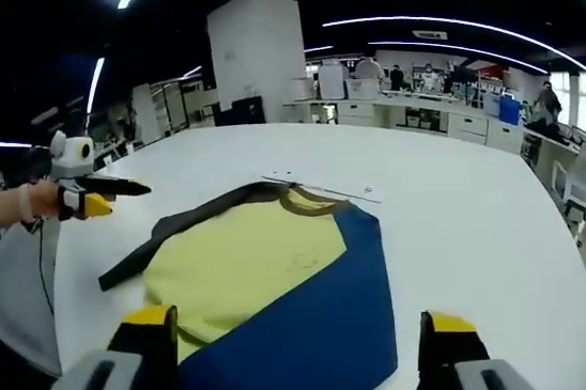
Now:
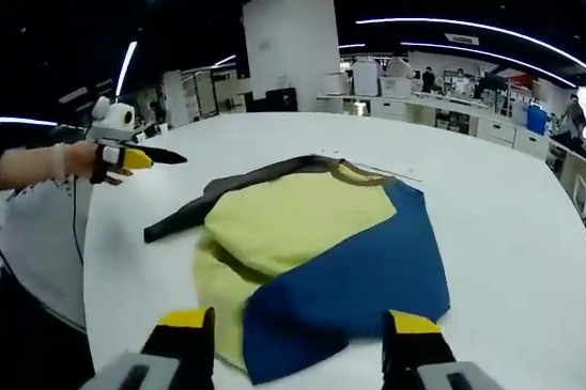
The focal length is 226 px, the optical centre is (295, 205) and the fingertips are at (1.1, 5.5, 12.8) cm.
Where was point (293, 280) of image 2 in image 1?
[228, 345]
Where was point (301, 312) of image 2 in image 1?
[234, 383]
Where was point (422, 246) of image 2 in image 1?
[372, 292]
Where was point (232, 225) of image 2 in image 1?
[168, 281]
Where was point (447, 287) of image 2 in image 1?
[395, 344]
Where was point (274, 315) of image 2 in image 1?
[208, 385]
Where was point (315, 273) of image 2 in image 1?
[253, 334]
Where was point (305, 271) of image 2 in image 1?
[242, 333]
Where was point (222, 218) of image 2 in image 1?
[159, 272]
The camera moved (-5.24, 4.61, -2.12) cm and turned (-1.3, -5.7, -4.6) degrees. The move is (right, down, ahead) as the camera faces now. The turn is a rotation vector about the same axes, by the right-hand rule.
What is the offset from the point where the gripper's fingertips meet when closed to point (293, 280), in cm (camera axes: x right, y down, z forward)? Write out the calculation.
Same point in image 1: (228, 345)
Lens distortion: too large to triangulate
Depth ≈ 16.6 cm
Right of the camera ≈ -0.1 cm
Down from the camera ≈ 5.7 cm
Offset = (right, down, depth) - fingertips = (-0.1, 5.7, 16.6) - (1.1, 5.5, 12.8) = (-1.2, 0.2, 3.8) cm
If I closed now, would that point be between the fingertips? no
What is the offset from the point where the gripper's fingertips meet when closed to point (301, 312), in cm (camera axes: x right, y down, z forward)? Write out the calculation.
Same point in image 1: (234, 383)
Lens distortion: too large to triangulate
Depth ≈ 15.1 cm
Right of the camera ≈ 0.4 cm
Down from the camera ≈ 7.7 cm
Offset = (right, down, depth) - fingertips = (0.4, 7.7, 15.1) - (1.1, 5.5, 12.8) = (-0.7, 2.2, 2.3) cm
If I closed now, would that point be between the fingertips? no
